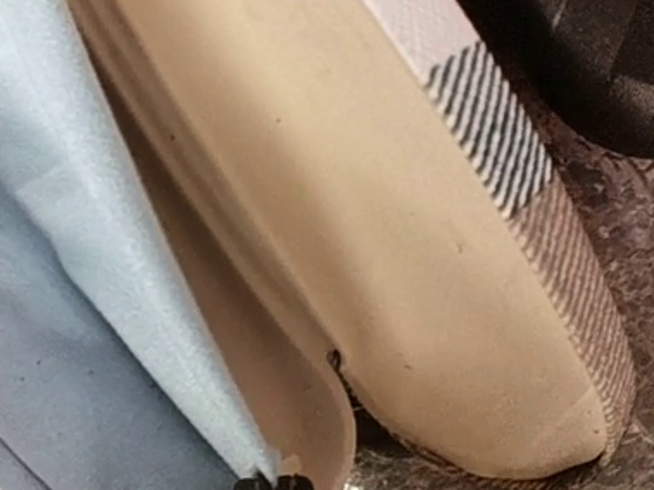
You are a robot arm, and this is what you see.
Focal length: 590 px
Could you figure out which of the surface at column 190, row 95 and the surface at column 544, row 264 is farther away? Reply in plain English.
the surface at column 190, row 95
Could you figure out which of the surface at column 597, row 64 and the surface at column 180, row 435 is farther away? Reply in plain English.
the surface at column 180, row 435
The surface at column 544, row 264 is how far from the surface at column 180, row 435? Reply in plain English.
Somewhere around 3 inches.
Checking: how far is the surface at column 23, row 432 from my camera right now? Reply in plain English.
Depth: 3 inches.
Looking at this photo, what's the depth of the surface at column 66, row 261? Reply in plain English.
Estimated at 4 inches.
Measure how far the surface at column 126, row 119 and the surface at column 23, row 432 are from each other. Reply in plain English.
It comes to 2 inches.
